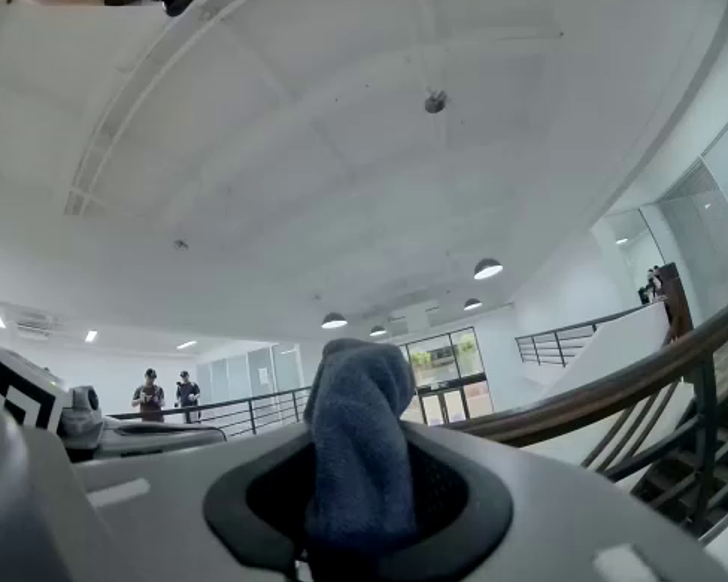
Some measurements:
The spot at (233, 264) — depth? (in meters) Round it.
3.81

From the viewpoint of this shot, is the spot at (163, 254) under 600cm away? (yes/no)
Yes.

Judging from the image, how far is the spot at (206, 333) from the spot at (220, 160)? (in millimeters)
2692

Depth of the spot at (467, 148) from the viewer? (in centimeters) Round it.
270

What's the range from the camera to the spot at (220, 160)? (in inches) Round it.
85

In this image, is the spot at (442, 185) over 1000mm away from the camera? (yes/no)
Yes.

